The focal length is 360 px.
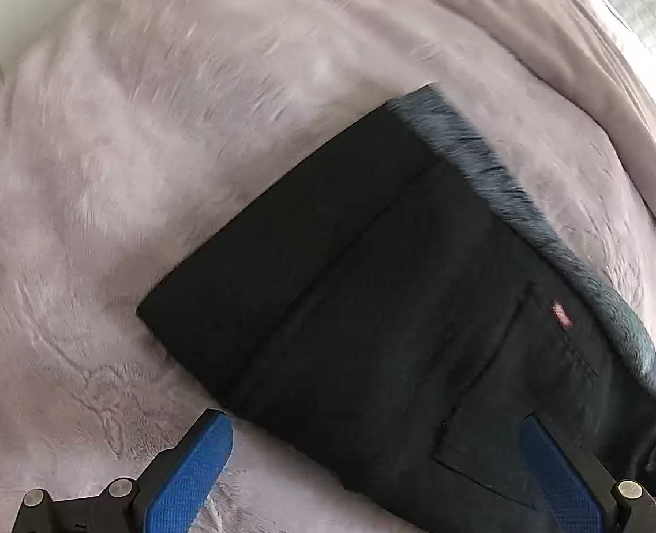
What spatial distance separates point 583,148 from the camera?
0.979 feet

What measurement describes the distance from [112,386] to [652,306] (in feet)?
1.614

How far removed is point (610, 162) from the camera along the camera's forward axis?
311 mm

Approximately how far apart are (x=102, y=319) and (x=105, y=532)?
106 millimetres

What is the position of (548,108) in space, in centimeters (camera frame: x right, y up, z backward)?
(22.4, 17.7, -30.0)

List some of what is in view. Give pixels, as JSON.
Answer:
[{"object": "pants", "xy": [401, 322]}]

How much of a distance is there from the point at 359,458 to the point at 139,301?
12.0 cm

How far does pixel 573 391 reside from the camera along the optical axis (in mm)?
192

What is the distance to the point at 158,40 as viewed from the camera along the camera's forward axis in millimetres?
181

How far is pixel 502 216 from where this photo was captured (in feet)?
0.697

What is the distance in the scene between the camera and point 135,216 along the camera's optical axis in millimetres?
152

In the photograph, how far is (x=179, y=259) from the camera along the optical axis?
0.156 metres

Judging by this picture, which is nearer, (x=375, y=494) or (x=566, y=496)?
(x=566, y=496)

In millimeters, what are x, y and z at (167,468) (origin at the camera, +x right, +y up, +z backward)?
(-44, -51, -76)

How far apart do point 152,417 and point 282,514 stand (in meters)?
0.074

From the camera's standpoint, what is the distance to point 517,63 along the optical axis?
0.302 m

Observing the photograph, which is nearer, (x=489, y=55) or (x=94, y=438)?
(x=94, y=438)

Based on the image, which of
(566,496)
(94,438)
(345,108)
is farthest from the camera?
(345,108)
